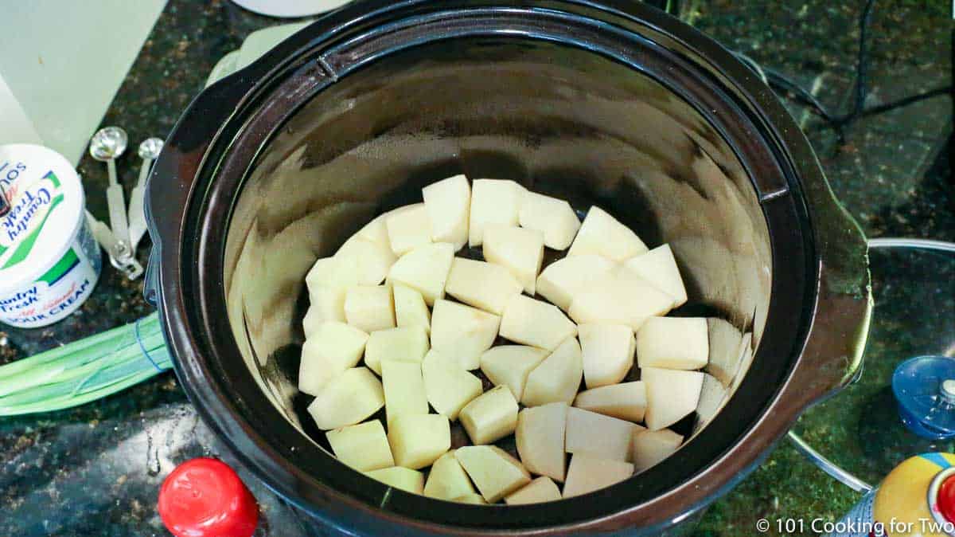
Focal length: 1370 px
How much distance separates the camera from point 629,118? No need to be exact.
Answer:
~721 mm
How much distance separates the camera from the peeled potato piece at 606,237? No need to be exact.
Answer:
~765 mm
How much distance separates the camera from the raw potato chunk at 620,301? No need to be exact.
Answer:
~742 mm
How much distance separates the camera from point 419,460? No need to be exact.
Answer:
~700 mm
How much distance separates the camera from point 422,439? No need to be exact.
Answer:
~698 mm
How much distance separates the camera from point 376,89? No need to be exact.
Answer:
~709 mm
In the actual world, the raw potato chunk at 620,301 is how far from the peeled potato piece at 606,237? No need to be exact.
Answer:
~43 mm
